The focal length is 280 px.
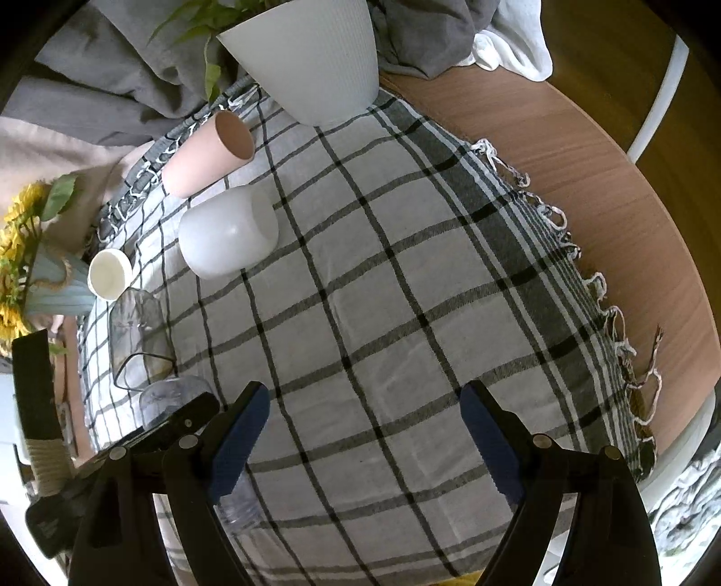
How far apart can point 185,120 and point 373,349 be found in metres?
0.43

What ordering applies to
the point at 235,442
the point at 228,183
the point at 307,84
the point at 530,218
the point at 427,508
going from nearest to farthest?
the point at 235,442 → the point at 427,508 → the point at 530,218 → the point at 307,84 → the point at 228,183

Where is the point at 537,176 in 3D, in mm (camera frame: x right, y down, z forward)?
(137, -96, 165)

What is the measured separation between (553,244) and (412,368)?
0.12 metres

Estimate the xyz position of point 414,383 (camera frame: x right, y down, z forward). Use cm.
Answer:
(3.2, 4.9, 15.6)

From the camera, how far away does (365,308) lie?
0.579ft

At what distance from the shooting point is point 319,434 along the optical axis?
164 mm

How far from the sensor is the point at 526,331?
143mm

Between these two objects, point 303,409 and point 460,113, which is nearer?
point 303,409

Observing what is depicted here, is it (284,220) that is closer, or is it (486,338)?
(486,338)

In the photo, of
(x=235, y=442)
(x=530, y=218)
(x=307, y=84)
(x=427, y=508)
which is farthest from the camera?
(x=307, y=84)

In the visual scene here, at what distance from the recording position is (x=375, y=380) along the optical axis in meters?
0.16

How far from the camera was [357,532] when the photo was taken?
0.14 m

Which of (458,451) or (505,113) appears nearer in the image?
(458,451)

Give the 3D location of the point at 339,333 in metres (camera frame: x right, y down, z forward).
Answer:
(-0.014, 0.021, 0.177)

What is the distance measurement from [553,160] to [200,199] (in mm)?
356

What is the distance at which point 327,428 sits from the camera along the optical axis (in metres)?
0.16

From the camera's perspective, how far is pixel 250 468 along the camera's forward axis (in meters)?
0.17

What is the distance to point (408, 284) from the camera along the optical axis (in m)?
0.17

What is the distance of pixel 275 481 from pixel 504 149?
12.32 inches

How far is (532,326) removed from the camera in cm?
14.3

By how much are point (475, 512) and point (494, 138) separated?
279 mm

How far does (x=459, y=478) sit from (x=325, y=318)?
0.14 m
